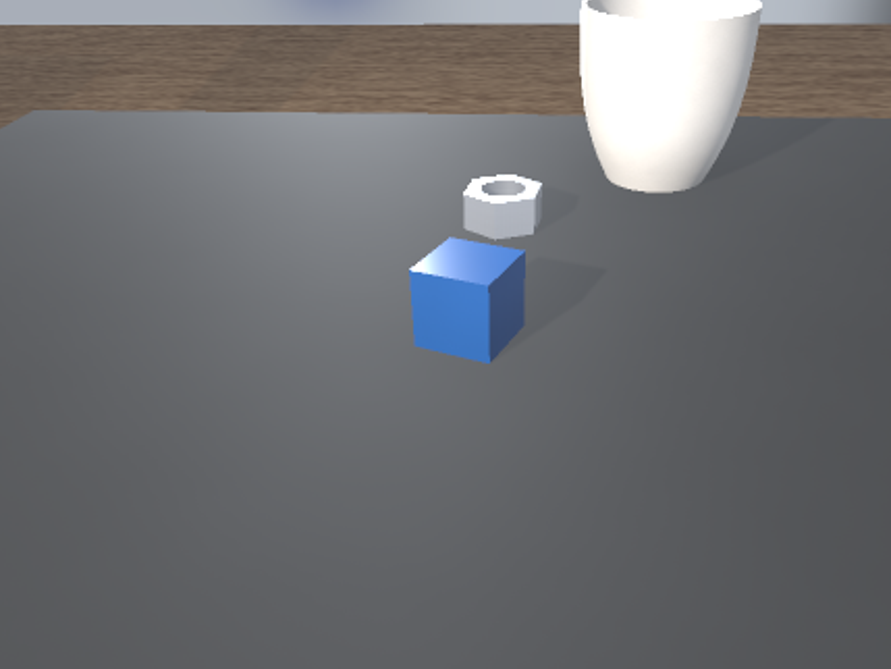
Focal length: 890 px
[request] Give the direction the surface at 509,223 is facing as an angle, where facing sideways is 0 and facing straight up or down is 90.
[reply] 0 deg
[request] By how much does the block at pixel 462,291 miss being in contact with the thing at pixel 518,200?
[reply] 80mm
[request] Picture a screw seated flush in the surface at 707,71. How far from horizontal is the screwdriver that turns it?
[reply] 3 deg
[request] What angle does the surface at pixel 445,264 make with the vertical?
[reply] 89 deg
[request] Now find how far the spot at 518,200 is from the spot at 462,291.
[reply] 128mm
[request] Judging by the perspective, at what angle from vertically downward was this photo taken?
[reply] 61 deg
